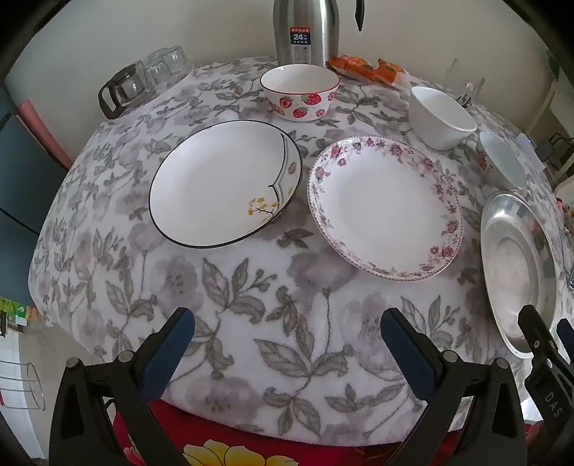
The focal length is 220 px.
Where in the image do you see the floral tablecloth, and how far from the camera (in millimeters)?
[287,315], 192 millimeters

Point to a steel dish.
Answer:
(517, 272)

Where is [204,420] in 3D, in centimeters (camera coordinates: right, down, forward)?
(-8.1, 17.3, 15.6)

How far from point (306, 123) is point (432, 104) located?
22.8 cm

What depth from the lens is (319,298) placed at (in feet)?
0.643

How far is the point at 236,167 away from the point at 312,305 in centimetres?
18.4

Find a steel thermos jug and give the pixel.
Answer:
[305, 32]

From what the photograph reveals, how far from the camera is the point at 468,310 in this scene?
0.572ft

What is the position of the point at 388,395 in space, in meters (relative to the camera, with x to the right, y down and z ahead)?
(0.096, 0.140, 0.156)

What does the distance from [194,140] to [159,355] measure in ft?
0.898

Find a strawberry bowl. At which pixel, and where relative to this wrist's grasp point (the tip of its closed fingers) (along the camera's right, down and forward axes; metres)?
[299, 93], offset (0.017, -0.223, 0.093)

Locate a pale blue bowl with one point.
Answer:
[500, 159]

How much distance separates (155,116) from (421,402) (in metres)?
0.617

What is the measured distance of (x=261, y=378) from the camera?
172mm

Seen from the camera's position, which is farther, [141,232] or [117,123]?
[117,123]

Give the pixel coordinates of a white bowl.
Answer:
[441,117]

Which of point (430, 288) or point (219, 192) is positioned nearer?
point (430, 288)

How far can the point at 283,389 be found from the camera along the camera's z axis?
16.7 cm

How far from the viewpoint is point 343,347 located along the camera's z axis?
178 mm

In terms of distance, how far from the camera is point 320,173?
224 millimetres

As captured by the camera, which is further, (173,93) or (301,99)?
(173,93)

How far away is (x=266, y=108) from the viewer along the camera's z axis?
0.993 feet

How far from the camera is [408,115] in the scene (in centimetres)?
28.7
